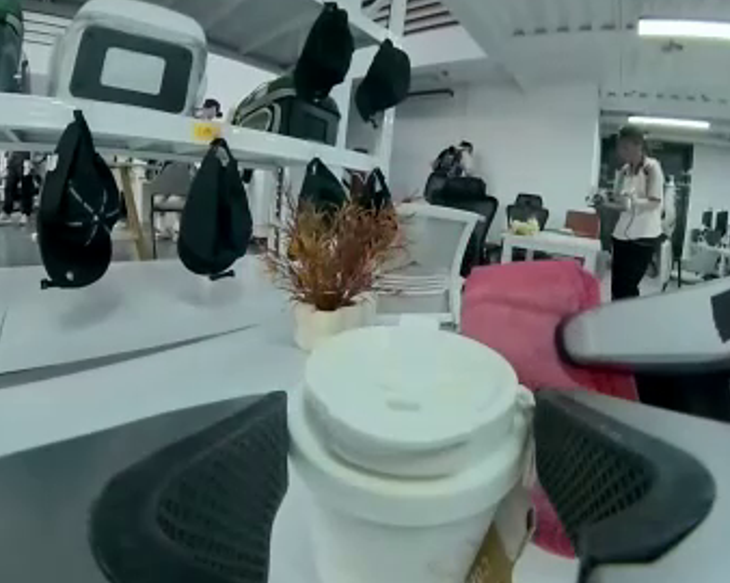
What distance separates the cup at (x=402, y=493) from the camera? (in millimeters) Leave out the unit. 76
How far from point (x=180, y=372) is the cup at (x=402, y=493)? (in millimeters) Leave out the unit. 445
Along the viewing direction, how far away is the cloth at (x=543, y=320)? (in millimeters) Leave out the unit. 138
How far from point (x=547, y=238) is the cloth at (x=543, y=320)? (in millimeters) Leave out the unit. 2016
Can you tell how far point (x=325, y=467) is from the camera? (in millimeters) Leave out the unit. 84
